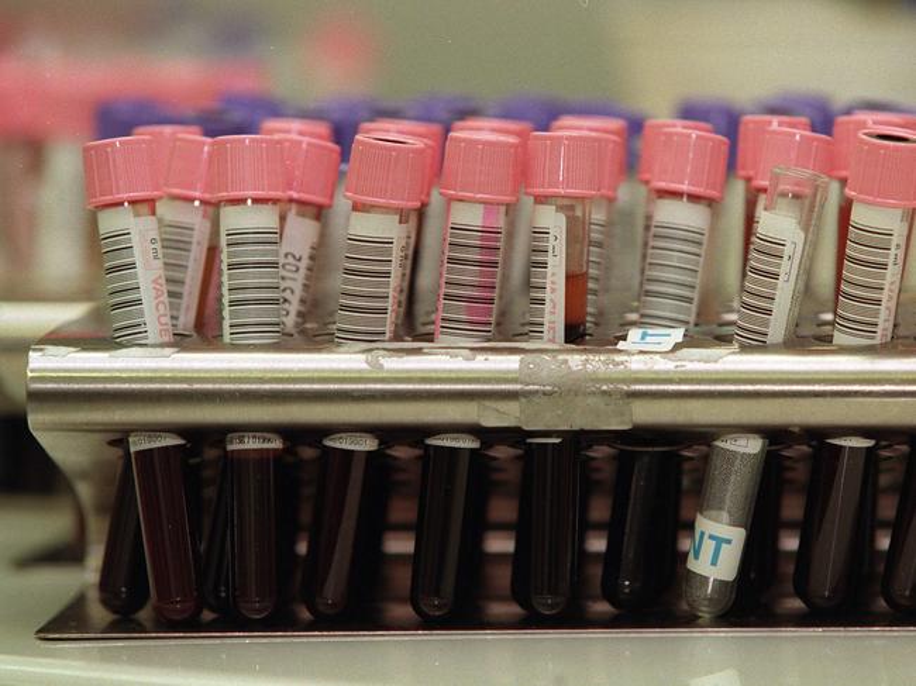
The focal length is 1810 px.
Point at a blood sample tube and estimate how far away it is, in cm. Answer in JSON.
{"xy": [606, 234], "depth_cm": 42.3}
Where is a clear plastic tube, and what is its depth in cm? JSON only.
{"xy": [723, 523], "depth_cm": 37.8}
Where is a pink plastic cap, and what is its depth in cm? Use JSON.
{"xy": [567, 164], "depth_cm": 38.4}
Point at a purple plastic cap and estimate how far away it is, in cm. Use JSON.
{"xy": [529, 109], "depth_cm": 48.2}
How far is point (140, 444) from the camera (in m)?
0.38
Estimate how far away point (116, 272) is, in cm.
38.7
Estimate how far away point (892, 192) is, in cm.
36.9
